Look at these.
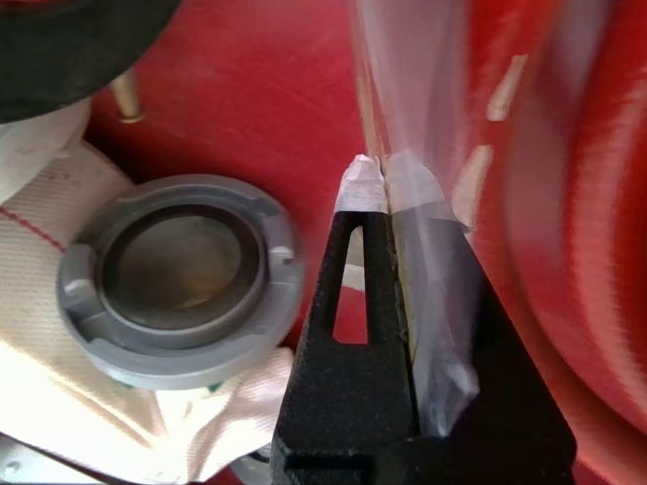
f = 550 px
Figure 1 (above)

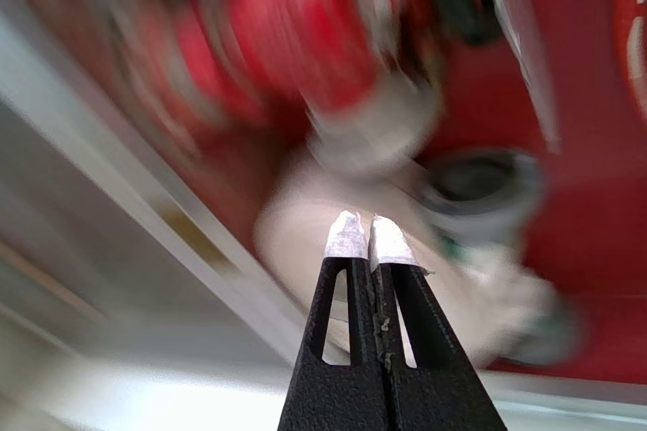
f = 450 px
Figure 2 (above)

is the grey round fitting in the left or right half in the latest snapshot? Right
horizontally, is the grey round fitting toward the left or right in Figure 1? Left
